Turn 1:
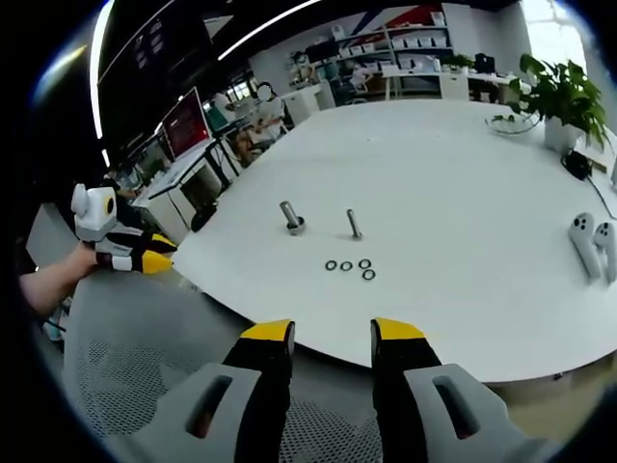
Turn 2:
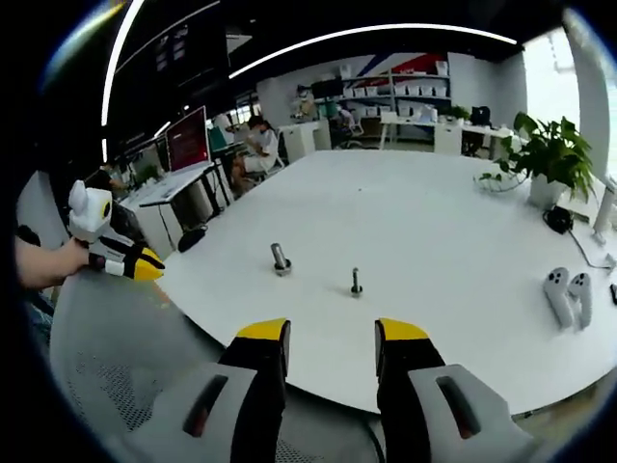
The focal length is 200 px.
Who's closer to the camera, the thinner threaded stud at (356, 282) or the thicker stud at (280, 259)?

thinner threaded stud

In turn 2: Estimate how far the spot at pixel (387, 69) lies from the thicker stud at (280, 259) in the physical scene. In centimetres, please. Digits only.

586.6

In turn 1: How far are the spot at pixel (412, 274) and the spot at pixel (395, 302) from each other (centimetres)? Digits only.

4.8

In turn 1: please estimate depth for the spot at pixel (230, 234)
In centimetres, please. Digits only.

47.7

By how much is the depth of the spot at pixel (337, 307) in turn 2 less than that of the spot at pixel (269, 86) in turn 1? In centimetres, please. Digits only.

178.1

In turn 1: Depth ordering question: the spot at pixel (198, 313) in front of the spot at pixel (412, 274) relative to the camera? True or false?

false

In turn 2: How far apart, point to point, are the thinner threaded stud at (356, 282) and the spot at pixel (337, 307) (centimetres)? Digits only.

5.1

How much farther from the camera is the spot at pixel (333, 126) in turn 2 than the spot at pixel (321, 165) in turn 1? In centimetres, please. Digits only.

354.8

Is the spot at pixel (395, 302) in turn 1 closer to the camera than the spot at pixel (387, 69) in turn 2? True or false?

true

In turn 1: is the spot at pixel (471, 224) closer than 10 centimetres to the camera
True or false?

false

